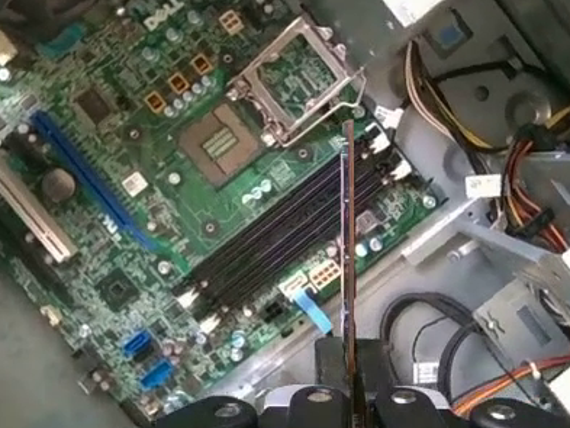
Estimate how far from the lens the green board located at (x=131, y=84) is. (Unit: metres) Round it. 0.36 m
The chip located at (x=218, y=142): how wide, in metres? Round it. 0.04 m
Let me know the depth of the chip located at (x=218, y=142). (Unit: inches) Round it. 14 in
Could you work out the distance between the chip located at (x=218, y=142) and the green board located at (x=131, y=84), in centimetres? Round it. 6 cm
